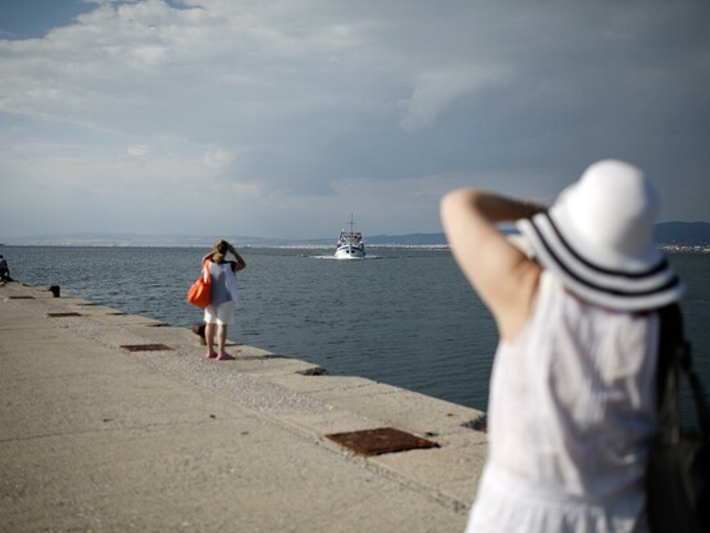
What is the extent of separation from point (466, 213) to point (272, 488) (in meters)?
3.26

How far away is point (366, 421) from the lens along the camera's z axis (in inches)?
250

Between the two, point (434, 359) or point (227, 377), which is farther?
point (434, 359)

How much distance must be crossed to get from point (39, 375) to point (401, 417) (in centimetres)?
445

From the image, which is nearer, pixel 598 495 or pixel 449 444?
pixel 598 495

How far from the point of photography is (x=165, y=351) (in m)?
10.6

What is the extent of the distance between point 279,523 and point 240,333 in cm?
2197

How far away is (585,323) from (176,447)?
14.4 ft

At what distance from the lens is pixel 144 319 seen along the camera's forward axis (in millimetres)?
15944

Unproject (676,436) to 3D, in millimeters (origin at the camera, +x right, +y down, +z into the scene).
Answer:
(770, 407, 1747)

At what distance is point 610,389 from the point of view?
1736 mm

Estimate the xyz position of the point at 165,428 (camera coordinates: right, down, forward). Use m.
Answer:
(-1.59, 1.36, 6.03)

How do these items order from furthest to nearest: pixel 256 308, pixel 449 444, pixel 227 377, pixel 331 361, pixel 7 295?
pixel 256 308 > pixel 7 295 > pixel 331 361 > pixel 227 377 > pixel 449 444

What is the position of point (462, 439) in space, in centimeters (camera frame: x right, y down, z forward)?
(89, 142, 596)

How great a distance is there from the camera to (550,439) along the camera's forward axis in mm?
1781

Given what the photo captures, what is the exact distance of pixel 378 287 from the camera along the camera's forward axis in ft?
202

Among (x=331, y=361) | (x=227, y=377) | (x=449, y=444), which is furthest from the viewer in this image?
(x=331, y=361)

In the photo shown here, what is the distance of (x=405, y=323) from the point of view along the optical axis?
31382 mm

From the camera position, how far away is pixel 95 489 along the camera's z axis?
4.53 metres

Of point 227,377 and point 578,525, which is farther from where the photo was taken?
point 227,377

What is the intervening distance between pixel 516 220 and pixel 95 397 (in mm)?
6268

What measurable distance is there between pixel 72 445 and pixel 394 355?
54.1ft

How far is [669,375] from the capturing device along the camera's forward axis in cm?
176
